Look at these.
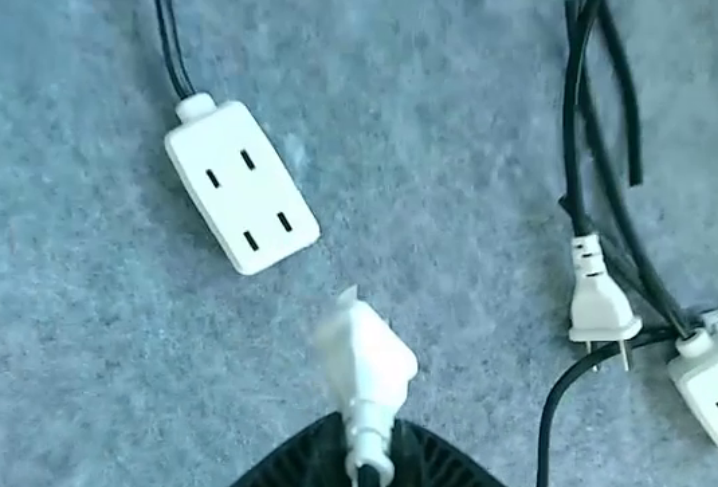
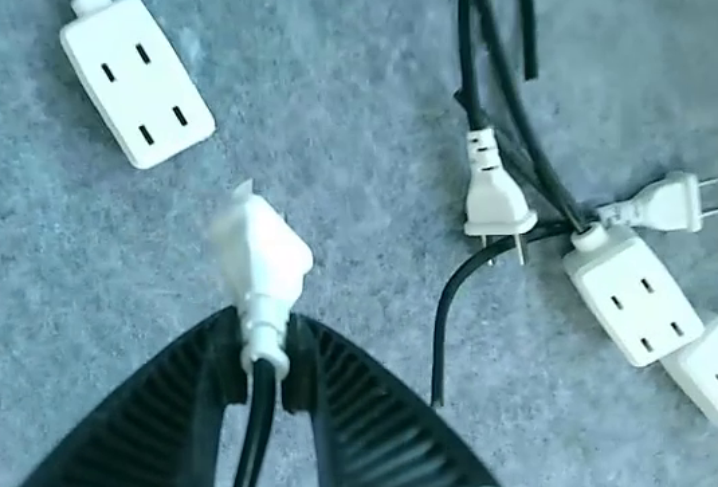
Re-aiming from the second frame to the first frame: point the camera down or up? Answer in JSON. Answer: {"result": "up"}
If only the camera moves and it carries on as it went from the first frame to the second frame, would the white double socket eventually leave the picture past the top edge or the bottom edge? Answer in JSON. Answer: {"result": "the top edge"}
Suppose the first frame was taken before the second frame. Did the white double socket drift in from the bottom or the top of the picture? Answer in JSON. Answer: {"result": "the bottom"}
